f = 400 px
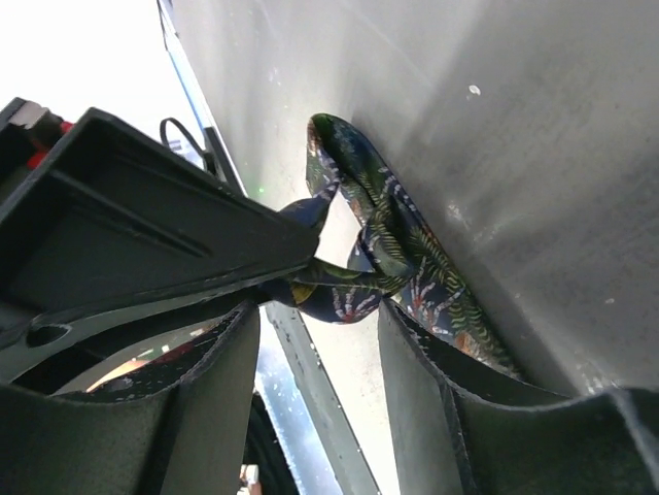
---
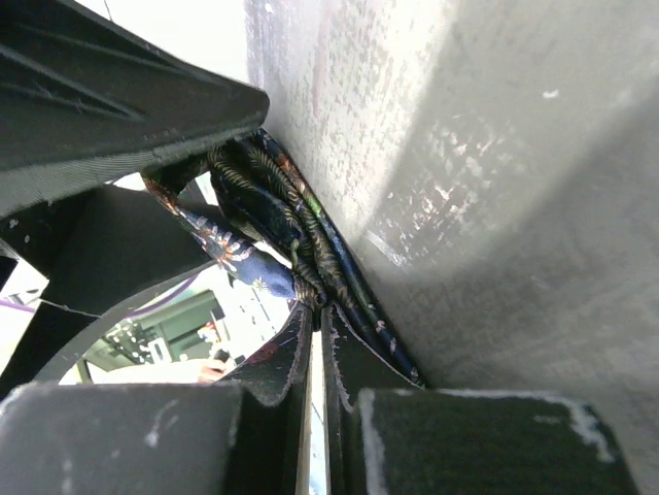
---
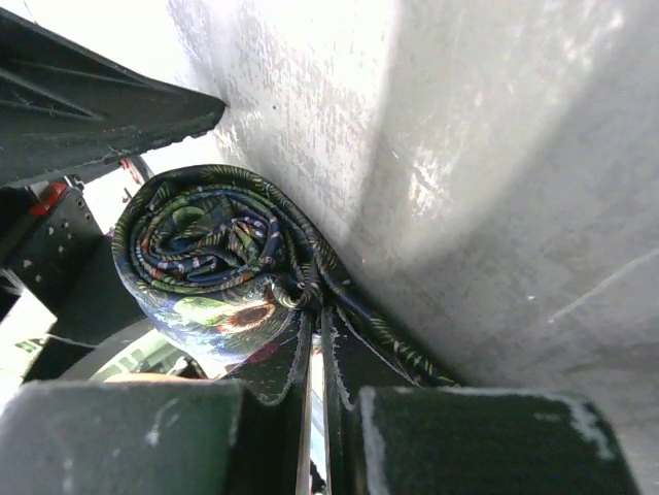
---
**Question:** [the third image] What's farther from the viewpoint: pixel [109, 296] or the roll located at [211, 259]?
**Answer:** Pixel [109, 296]

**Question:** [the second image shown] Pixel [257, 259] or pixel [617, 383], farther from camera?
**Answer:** Pixel [257, 259]

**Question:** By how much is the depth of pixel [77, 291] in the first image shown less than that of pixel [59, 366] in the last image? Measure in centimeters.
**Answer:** 6.1 centimetres

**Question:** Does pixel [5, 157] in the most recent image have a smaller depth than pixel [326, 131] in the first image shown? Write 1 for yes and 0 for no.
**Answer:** 1

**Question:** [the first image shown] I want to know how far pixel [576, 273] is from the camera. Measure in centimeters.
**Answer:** 9.9 centimetres

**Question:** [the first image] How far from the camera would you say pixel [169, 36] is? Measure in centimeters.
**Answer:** 52.5 centimetres

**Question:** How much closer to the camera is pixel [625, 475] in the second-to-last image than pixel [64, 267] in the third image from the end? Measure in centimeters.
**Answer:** 8.1 centimetres

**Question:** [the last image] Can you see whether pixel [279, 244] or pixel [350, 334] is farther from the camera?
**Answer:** Pixel [279, 244]

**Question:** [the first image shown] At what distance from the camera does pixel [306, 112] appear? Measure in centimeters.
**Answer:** 21.3 centimetres

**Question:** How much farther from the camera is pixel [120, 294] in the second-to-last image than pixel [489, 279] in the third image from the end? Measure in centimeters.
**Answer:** 3.4 centimetres

